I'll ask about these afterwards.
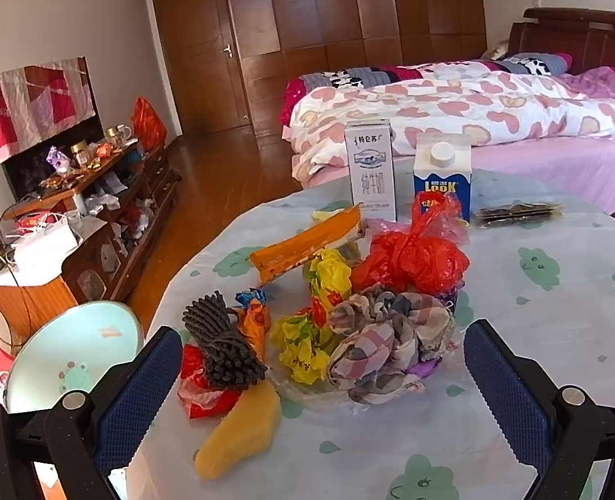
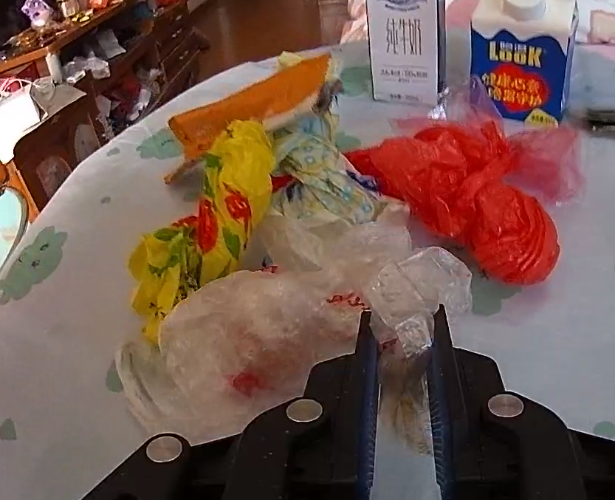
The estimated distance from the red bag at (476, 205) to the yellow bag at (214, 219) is 11.1 centimeters.
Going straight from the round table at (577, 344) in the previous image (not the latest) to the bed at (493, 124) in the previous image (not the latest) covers 94.6 centimeters.
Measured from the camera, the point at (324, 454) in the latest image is 7.2 centimeters away.
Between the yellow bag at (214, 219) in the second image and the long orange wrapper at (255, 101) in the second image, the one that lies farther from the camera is the long orange wrapper.
